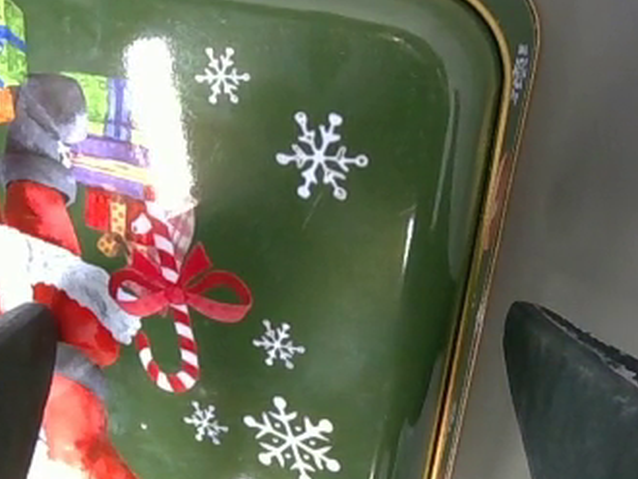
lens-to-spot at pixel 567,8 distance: 5.8 in.
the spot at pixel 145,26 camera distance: 4.5 in.
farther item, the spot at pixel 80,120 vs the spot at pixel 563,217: The spot at pixel 563,217.
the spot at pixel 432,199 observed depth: 4.1 in.
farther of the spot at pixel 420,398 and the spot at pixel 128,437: The spot at pixel 128,437.
